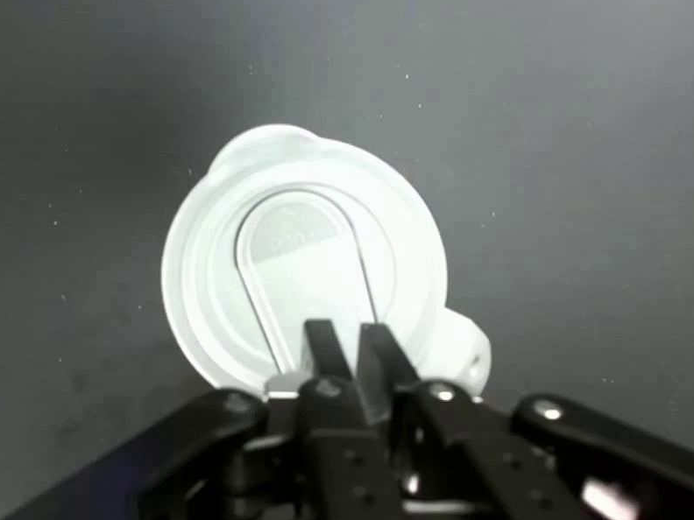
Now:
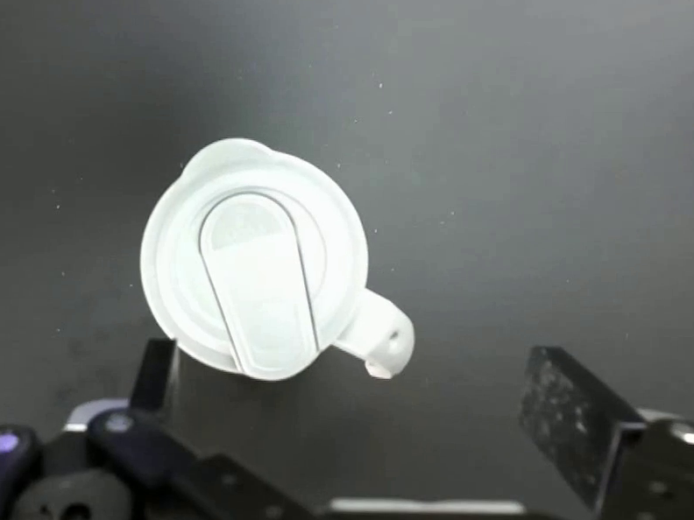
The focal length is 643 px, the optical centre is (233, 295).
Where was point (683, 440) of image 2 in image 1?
on the gripper
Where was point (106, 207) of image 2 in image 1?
[108, 221]
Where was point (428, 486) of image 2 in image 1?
out of view
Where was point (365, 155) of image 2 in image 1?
[393, 154]
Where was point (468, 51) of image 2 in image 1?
[501, 35]
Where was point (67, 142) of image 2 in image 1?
[62, 152]
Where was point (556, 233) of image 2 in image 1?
[610, 232]
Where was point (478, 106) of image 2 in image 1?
[516, 95]
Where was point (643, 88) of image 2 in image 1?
out of view
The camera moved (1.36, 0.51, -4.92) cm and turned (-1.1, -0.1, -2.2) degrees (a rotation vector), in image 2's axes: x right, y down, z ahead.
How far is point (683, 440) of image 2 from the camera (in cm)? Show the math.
Same point in image 1: it moves with the camera, so can't triangulate
Depth by eye ≈ 11.3 cm
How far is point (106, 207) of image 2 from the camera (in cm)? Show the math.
Same point in image 1: (108, 221)
Lens distortion: small
Without the rotation = (108, 221) rotated by (1.1, 0.1, 2.2) degrees = (112, 204)
Parallax in x = 112 - 106 = 6 px, too small to triangulate
Depth by eye ≈ 49.6 cm
